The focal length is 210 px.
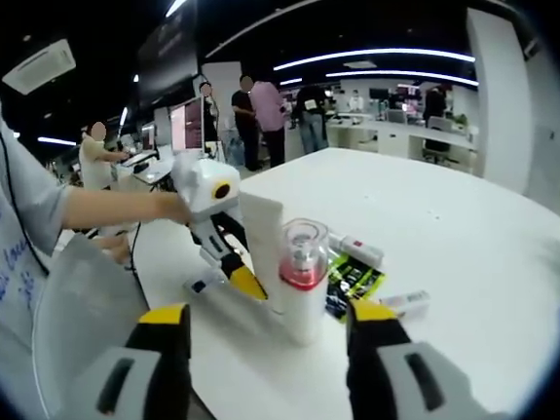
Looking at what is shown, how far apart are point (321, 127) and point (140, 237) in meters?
2.354

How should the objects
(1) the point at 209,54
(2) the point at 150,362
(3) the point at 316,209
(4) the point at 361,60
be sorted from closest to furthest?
(2) the point at 150,362, (3) the point at 316,209, (1) the point at 209,54, (4) the point at 361,60

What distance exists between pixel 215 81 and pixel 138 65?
400.1cm

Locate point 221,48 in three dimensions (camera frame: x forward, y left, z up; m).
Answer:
(3.228, 1.184, 3.465)

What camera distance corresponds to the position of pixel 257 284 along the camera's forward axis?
224 mm

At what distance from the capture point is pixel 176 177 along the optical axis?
223 millimetres

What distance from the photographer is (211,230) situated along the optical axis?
0.250 meters

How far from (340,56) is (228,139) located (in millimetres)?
3449

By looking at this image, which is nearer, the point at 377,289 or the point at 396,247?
the point at 377,289

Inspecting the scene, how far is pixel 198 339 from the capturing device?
232mm

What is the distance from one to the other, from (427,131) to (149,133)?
3116mm

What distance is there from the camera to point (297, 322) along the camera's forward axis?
19.5cm

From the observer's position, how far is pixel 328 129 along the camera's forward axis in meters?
2.686

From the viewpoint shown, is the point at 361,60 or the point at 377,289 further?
the point at 361,60

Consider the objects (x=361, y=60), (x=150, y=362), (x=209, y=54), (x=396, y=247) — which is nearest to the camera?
(x=150, y=362)

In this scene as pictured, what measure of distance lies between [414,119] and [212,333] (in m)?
4.826

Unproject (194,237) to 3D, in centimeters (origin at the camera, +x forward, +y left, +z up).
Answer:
(24.5, 11.0, -3.5)

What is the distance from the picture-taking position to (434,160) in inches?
97.34

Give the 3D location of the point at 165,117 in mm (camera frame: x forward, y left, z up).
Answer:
(3751, 2555, 2111)

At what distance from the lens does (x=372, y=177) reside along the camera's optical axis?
2.263ft

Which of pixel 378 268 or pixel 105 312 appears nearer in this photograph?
pixel 105 312

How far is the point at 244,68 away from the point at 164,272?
527.0cm

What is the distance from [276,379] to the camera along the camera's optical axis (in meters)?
0.178
